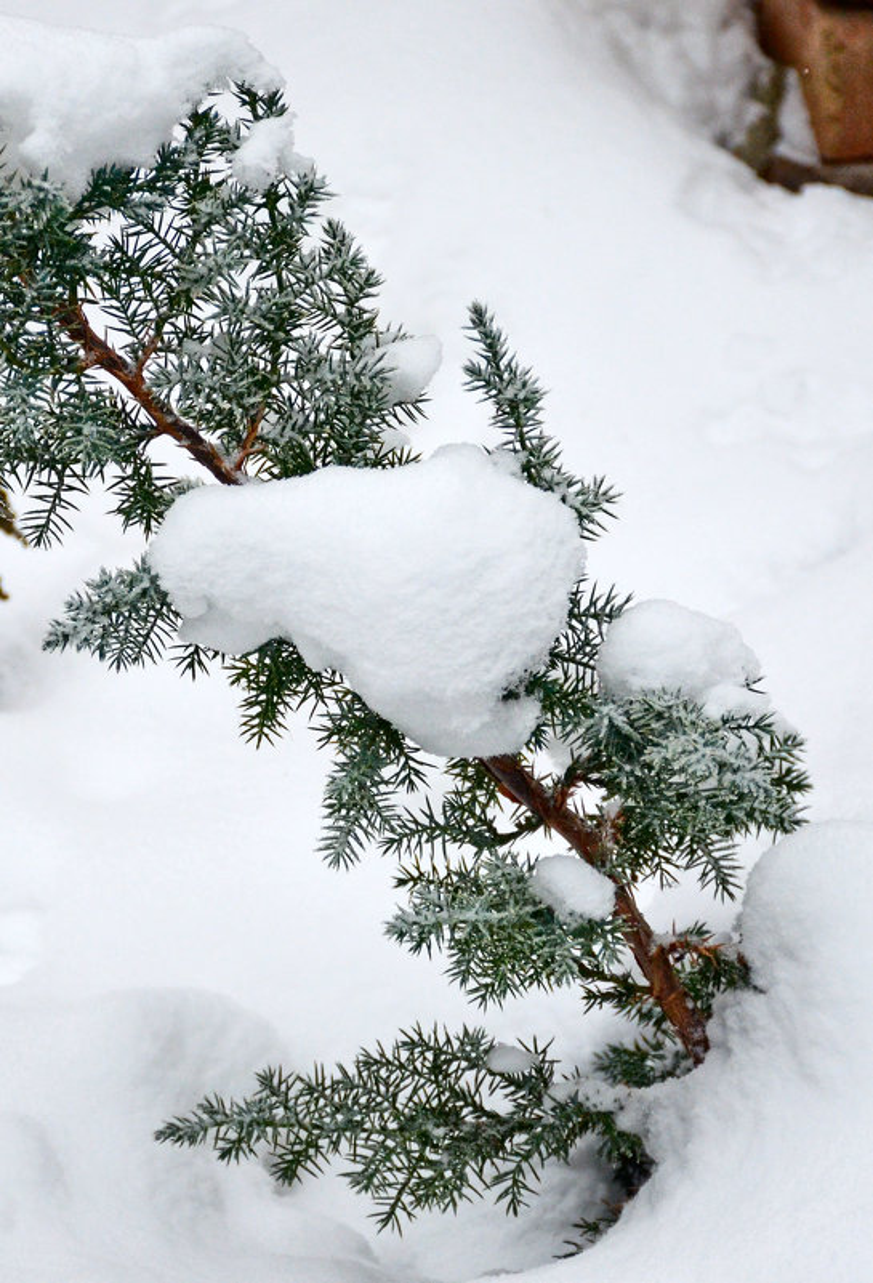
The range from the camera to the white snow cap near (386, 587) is 64.5 cm.
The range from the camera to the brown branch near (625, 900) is 77.3 cm.
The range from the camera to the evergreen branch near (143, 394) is 68.5 cm.
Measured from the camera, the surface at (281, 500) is 66.1 cm away.
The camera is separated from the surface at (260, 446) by 71.9 cm.
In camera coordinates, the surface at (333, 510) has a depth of 65.3 cm.
